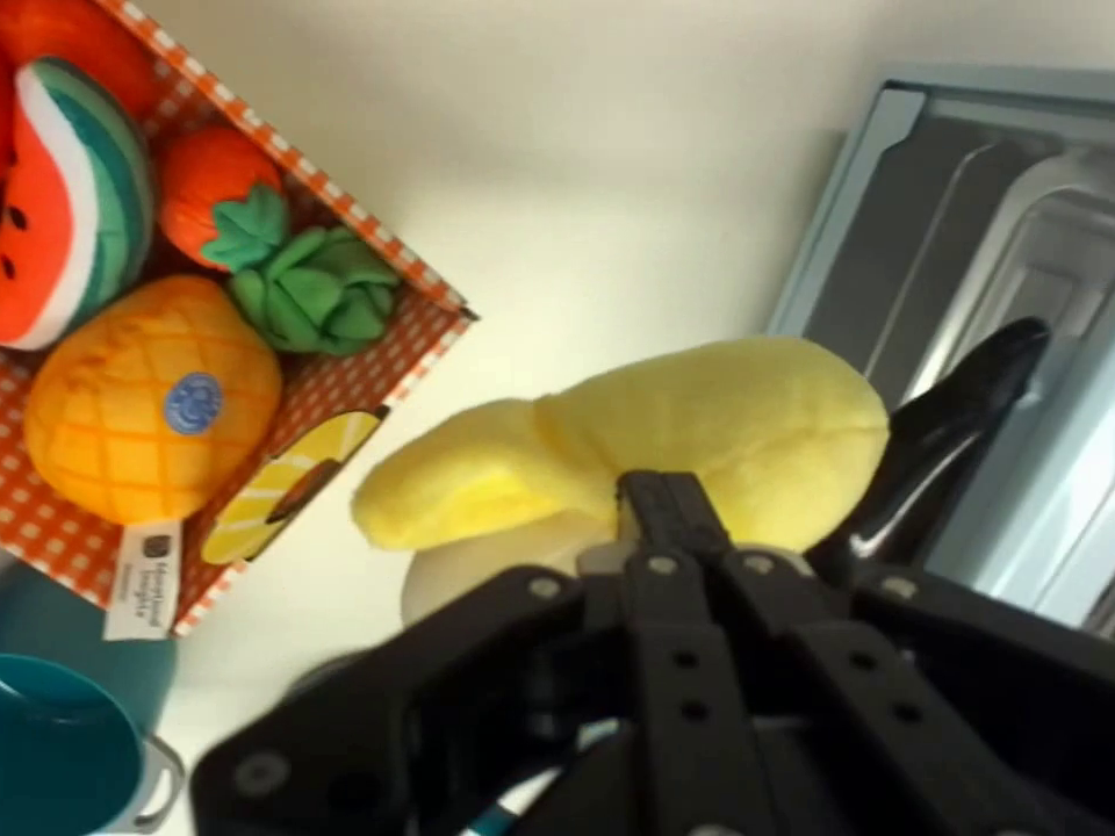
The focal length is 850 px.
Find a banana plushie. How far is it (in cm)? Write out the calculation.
Pixel: (752, 410)
Endpoints: (354, 519), (886, 423)
Apparent size = sqrt((886 - 354)^2 + (519 - 423)^2) = 541 px
Real size ≈ 11.2 cm
Distance from the camera = focal length * real size / apparent size = 850 * 11.2 / 541 = 17.6 cm
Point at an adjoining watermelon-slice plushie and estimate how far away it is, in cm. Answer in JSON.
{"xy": [64, 253], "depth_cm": 29.7}
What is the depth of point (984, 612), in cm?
11.4
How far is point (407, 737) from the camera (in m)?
0.094
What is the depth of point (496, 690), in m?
0.116
